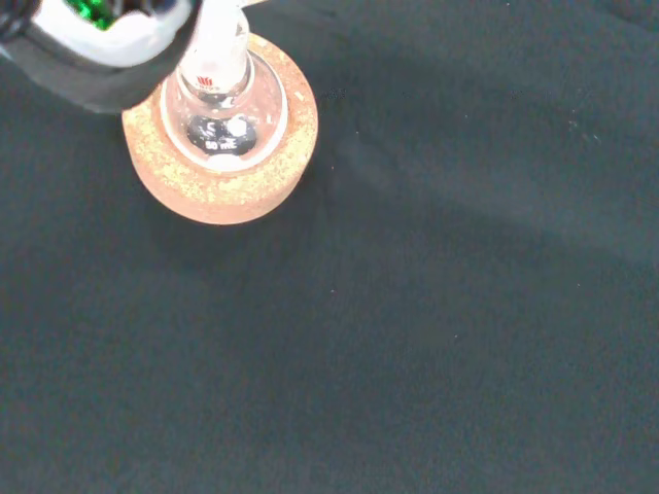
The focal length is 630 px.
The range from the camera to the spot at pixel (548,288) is 306 millimetres.
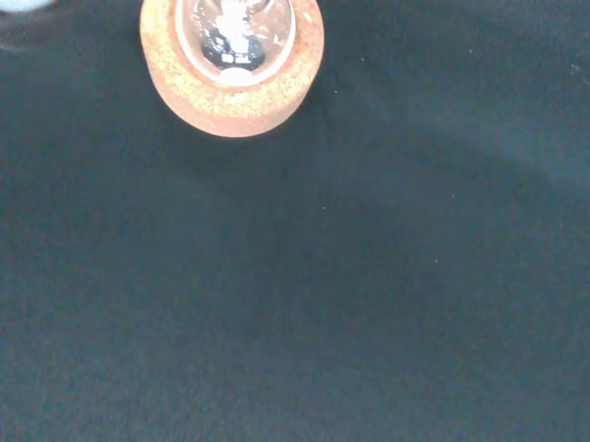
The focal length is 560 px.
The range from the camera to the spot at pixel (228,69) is 239 millimetres.
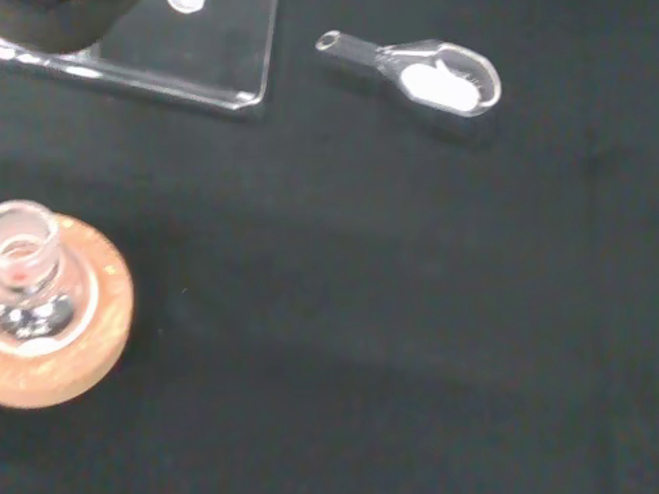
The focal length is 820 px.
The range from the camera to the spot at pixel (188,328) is 387 millimetres.
